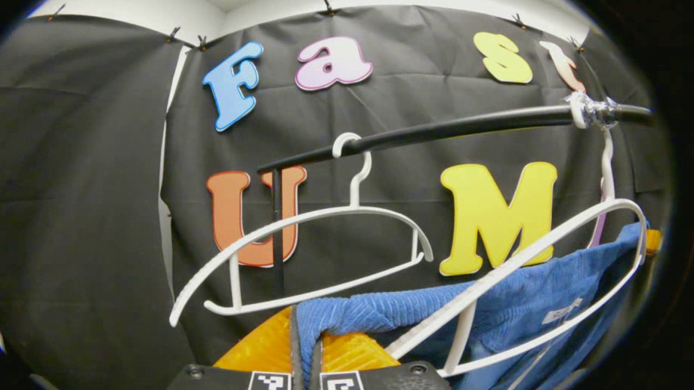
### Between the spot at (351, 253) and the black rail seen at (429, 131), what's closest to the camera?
The black rail seen at (429, 131).

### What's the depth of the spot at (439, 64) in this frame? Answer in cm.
55.1 centimeters.

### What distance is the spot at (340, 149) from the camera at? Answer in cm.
24.4 centimeters.

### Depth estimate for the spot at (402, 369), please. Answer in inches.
2.5 inches.

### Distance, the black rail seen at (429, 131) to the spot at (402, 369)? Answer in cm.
18.7 centimeters.

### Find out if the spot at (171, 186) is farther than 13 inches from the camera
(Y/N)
Y.

